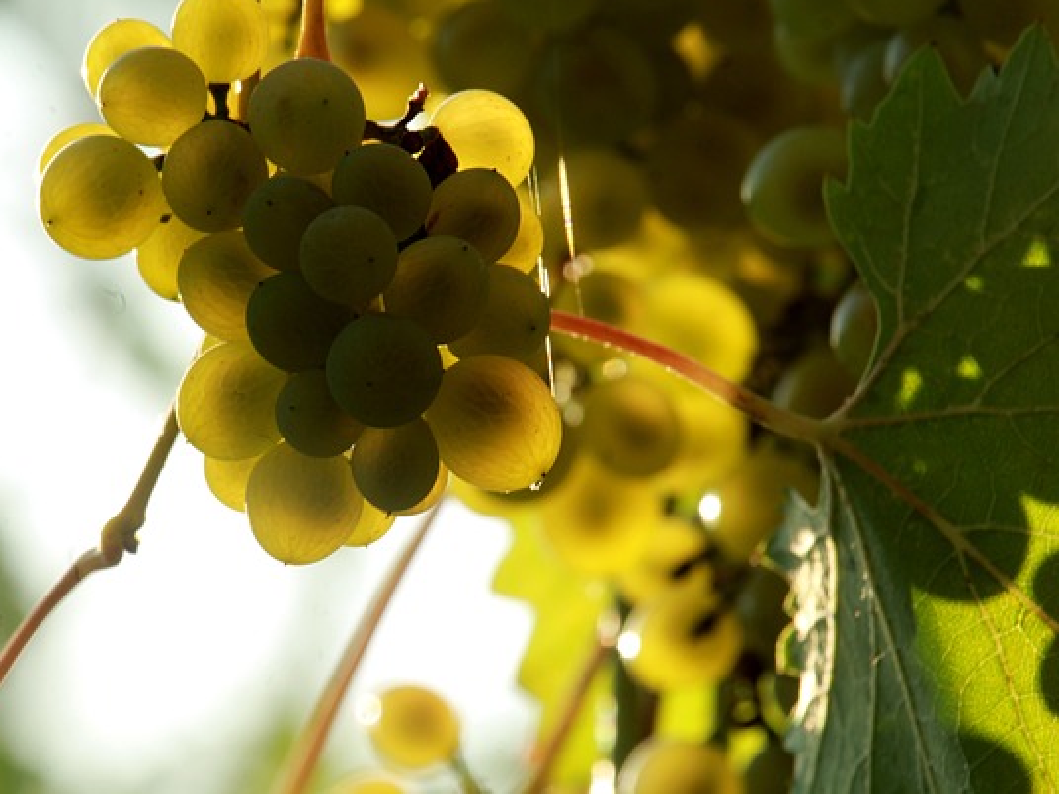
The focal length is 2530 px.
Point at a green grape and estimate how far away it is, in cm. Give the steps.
Pixel: (496, 423)
Opposite edges: (455, 364), (536, 482)
Size in pixels = sqrt((536 - 455)**2 + (482 - 364)**2) = 143 px
Actual size ~ 1.8 cm
Depth = focal length * actual size / size in pixels = 2530 * 1.8 / 143 = 31.8 cm
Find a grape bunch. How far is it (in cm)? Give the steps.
Pixel: (317, 271)
Opposite edges: (123, 22), (487, 488)
Size in pixels = sqrt((487 - 123)**2 + (488 - 22)**2) = 591 px
Actual size ~ 7.4 cm
Depth = focal length * actual size / size in pixels = 2530 * 7.4 / 591 = 31.7 cm
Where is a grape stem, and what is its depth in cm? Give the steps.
Pixel: (696, 378)
Opposite edges: (552, 313), (826, 437)
Size in pixels = sqrt((826 - 552)**2 + (437 - 313)**2) = 301 px
Actual size ~ 4.7 cm
Depth = focal length * actual size / size in pixels = 2530 * 4.7 / 301 = 39.5 cm
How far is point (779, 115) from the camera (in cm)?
47.9
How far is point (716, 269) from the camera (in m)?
0.488
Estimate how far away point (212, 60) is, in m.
0.333
